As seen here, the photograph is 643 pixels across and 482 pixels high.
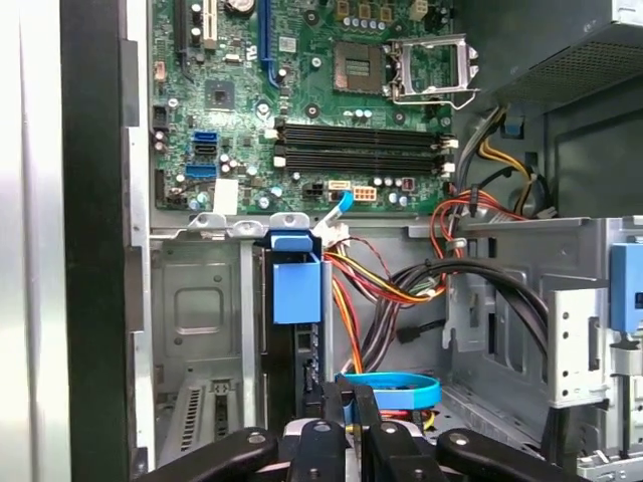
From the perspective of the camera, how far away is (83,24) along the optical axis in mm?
138

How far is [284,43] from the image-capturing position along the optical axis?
1.022 feet

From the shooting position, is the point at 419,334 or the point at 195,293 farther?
the point at 419,334

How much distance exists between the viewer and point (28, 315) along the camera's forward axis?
0.288 meters

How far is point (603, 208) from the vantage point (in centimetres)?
32.4

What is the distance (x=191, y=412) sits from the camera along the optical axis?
254 millimetres

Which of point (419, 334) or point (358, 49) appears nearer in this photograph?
point (358, 49)

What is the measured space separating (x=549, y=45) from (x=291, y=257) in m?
0.222

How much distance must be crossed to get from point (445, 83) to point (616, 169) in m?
0.153

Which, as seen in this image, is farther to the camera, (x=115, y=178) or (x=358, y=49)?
(x=358, y=49)

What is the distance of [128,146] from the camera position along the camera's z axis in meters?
0.146

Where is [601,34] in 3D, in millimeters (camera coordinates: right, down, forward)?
(160, -121, 224)

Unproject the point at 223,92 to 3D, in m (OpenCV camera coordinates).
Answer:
(-0.074, -0.116, 0.300)

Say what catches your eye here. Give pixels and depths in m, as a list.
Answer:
- carrier [296, 276]: 0.173 m

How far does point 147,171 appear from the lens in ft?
0.490

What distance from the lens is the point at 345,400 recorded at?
149 mm

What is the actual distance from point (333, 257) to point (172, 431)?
0.159 meters

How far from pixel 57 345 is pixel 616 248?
0.369 meters
